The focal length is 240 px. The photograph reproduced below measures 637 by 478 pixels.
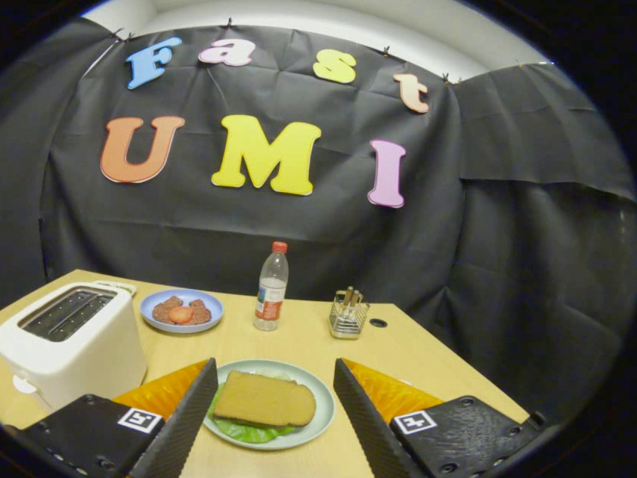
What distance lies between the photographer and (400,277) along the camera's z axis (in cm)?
98.1

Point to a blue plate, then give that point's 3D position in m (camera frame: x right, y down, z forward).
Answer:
(180, 309), at (-0.305, 0.179, 0.460)

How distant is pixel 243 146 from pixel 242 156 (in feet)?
0.15

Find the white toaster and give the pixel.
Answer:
[69, 340]

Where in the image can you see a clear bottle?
[271,287]

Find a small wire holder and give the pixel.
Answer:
(348, 313)

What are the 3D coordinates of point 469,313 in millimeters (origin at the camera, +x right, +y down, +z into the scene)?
(649, 333, 828)

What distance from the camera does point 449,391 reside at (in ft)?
1.09

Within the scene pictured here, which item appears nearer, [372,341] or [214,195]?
[372,341]

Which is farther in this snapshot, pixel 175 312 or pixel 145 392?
pixel 175 312

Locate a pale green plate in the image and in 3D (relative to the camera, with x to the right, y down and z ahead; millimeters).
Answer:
(326, 411), at (22, 278, 260)

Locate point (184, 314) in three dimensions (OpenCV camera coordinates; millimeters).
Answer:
(-289, 186, 449)

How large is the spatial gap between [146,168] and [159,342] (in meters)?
0.64

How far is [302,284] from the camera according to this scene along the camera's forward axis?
34.62 inches

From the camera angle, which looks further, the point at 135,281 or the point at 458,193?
the point at 458,193

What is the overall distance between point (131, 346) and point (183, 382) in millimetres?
232

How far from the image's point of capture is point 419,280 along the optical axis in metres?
0.98

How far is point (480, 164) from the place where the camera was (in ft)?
2.75

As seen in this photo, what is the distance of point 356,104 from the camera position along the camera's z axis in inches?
33.02

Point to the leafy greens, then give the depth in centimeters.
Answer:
[248, 432], 17.6 centimeters

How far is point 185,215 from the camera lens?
0.71 metres

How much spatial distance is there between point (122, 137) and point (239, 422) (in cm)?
98.0

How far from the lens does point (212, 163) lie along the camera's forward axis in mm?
723
